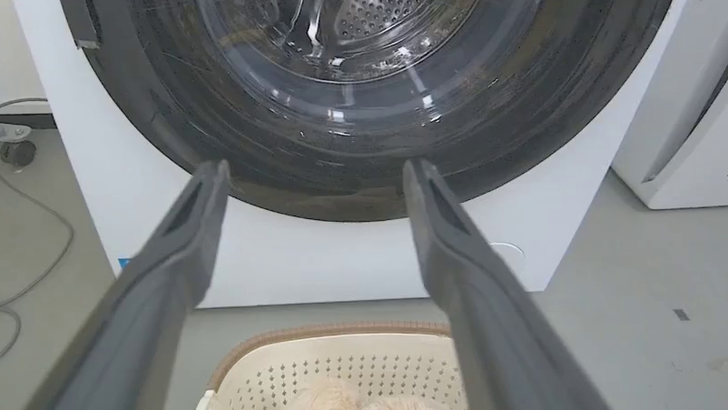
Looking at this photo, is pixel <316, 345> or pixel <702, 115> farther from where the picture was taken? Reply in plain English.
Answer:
Measured from the camera, the farther of pixel <316, 345> and pixel <702, 115> is pixel <702, 115>.
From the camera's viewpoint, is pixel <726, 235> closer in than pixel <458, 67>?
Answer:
no
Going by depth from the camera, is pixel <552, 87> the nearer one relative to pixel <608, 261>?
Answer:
yes
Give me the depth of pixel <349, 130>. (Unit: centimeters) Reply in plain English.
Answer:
The camera is separated from pixel <349, 130> by 46.4 cm.
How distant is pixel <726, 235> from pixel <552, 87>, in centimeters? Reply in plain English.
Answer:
Pixel <552, 87> and pixel <726, 235> sit about 68.5 cm from each other.
